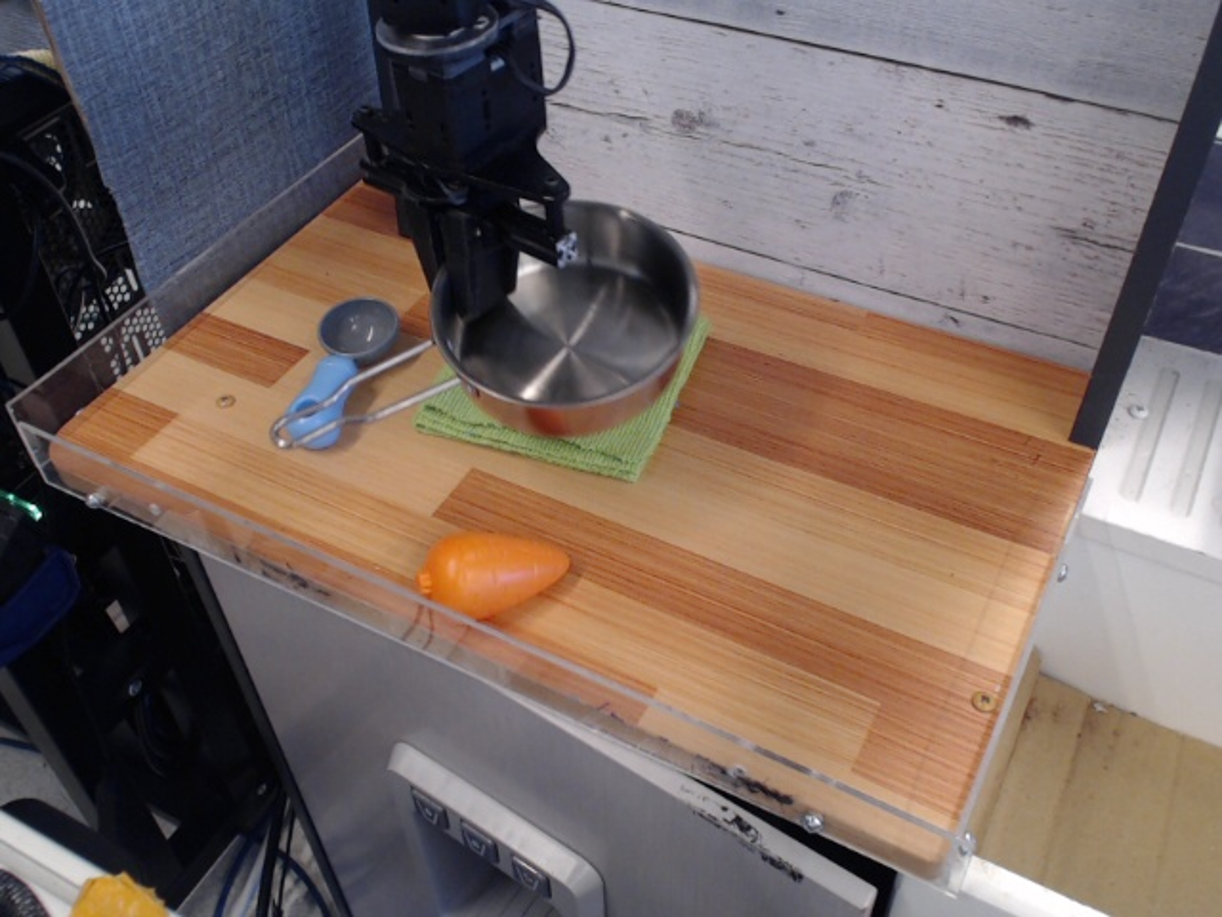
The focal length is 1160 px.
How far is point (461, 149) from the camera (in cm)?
39.4
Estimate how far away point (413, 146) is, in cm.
40.8
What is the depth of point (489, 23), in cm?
37.8
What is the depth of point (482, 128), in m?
0.397
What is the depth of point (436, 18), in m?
0.368
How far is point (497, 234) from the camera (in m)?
0.415
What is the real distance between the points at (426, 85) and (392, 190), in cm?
6.7
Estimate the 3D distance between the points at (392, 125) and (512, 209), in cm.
5.8
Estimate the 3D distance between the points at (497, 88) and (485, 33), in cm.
2.5
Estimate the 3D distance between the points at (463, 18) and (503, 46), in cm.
2.5
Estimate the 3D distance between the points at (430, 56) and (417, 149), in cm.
4.5
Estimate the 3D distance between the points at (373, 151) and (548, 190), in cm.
9.2
